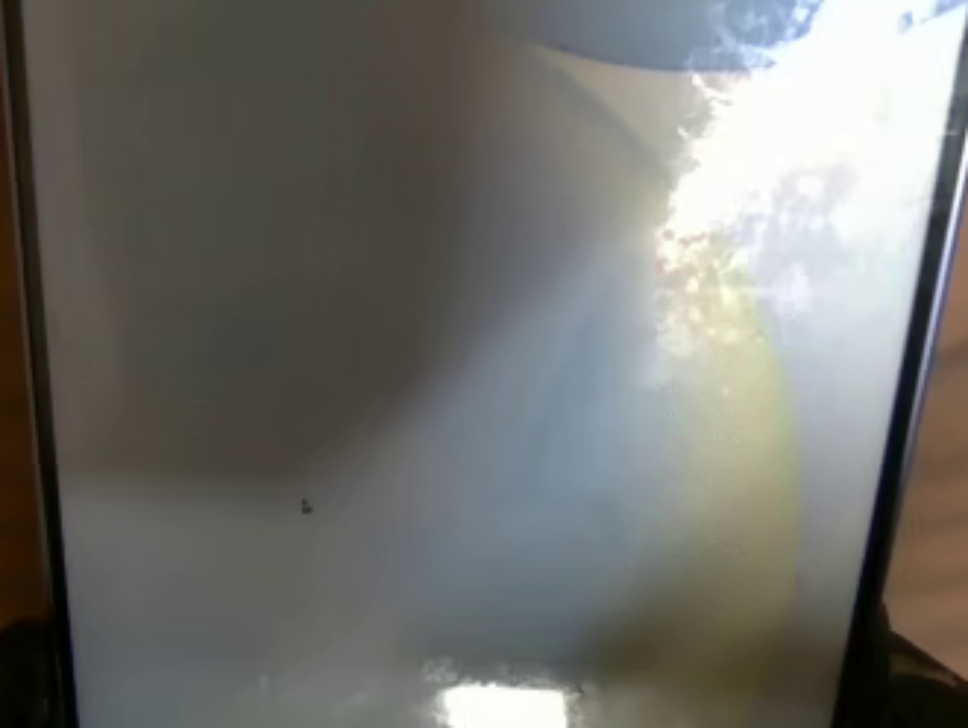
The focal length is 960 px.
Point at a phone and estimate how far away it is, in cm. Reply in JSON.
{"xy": [497, 80], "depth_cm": 6.9}
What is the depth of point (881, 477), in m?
0.081
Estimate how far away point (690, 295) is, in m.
0.074
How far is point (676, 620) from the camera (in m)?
0.083
